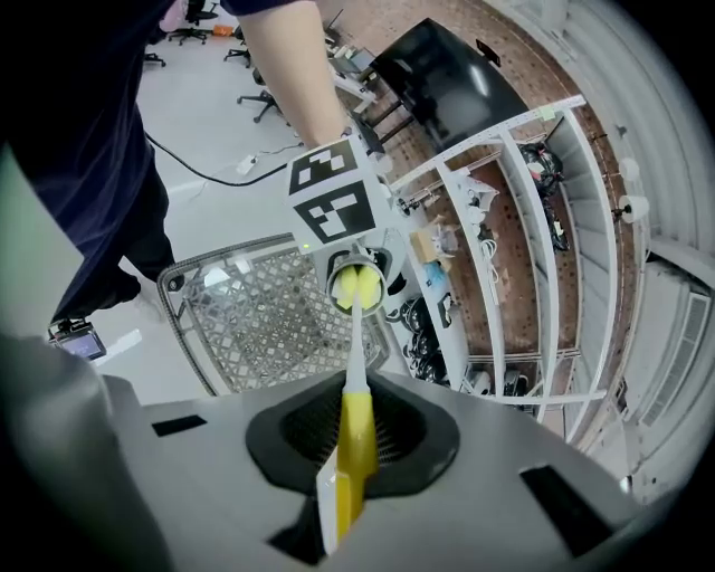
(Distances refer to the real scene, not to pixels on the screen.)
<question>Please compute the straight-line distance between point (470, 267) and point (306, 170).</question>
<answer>Best guess: 177.0 cm.</answer>
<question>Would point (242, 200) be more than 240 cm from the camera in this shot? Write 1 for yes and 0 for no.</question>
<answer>0</answer>
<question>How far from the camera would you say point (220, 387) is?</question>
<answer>Approximately 31.8 cm.</answer>
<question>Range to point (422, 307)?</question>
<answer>About 153.8 cm from the camera.</answer>
